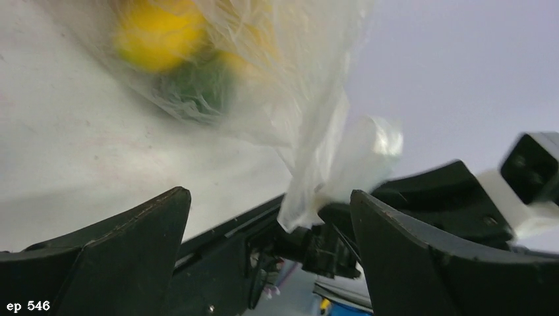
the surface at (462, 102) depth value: 24.4 inches
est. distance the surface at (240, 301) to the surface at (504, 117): 25.0 inches
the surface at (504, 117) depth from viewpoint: 23.3 inches
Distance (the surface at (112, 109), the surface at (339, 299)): 29.8 inches
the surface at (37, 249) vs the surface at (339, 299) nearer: the surface at (37, 249)
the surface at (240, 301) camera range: 17.6 inches
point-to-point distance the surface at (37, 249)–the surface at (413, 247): 3.9 inches
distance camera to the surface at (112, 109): 9.1 inches
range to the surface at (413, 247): 3.0 inches
